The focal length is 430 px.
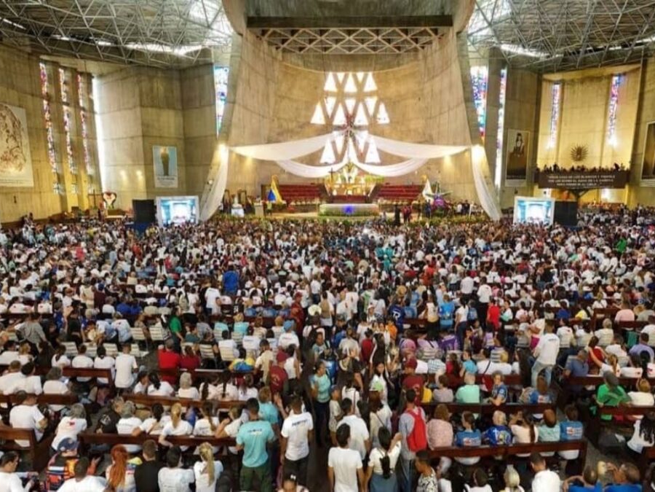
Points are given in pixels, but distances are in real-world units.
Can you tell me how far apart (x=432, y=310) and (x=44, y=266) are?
9.38m

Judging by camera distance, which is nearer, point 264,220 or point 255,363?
point 255,363

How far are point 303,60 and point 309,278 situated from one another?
81.1 ft

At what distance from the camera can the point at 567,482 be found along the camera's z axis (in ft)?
11.9

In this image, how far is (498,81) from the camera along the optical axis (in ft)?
91.6

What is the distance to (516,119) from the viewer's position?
28.7m

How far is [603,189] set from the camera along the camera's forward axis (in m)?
29.5

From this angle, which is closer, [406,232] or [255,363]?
[255,363]

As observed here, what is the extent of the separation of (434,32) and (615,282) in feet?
65.9

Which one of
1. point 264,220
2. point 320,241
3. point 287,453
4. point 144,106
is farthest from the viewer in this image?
point 144,106

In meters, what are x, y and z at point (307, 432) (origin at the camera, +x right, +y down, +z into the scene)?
(-0.18, 1.76, 4.12)

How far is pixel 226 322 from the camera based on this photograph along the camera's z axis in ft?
25.5

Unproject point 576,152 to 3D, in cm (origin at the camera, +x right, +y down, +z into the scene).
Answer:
(1877, -701, 3188)

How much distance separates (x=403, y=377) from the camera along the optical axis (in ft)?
18.0

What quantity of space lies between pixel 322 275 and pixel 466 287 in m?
3.08

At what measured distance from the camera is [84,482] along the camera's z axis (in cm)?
337

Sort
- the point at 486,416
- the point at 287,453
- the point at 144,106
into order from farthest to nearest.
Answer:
the point at 144,106 > the point at 486,416 > the point at 287,453

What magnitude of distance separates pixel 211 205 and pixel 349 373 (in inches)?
691

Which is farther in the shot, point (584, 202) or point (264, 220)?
point (584, 202)

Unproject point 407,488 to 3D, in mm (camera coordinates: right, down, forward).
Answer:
(765, 2317, 4122)

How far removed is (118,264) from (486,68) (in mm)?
25377

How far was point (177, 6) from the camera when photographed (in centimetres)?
2187

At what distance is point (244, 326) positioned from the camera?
6877 millimetres
